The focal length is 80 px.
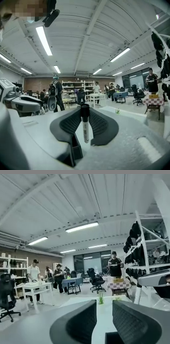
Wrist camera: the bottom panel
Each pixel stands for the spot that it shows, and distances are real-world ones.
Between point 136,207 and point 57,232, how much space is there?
10.181 feet

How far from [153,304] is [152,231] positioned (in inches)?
58.96

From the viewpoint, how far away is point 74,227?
2649 millimetres

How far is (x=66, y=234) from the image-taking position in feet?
12.406

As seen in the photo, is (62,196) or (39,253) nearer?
(62,196)

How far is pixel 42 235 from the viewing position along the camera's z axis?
360.4 cm

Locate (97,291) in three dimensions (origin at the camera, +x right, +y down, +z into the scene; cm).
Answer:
(50.7, 142.0, 326.3)

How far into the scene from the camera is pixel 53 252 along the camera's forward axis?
201.31 inches

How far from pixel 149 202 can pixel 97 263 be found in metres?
3.657

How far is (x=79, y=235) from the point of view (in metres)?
4.007

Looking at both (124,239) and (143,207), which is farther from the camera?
(124,239)

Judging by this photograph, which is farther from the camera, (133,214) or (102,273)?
(102,273)

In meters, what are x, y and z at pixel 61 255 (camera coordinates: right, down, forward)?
(-1.484, -0.233, 5.066)

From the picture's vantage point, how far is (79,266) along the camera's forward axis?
15.519 feet

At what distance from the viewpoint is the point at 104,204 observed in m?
2.037

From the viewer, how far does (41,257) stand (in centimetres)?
467.1

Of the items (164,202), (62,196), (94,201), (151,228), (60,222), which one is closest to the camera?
(164,202)

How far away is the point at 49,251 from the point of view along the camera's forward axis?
502.1cm

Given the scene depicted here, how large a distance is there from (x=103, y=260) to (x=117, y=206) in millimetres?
2868

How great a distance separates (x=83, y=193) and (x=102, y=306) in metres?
2.286

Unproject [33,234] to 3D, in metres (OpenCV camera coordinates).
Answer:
(-2.338, -1.093, 3.379)

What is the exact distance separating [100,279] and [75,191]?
3379 millimetres

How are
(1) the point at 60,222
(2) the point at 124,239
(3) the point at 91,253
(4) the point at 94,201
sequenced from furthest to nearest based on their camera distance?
(3) the point at 91,253 → (2) the point at 124,239 → (1) the point at 60,222 → (4) the point at 94,201
